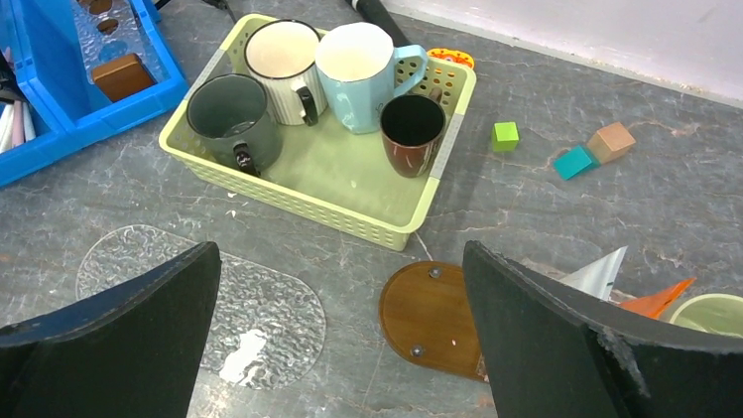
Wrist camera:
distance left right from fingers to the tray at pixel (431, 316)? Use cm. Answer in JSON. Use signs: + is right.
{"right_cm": 8.4}
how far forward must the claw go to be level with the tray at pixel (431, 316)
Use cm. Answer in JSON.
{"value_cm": 9.1}
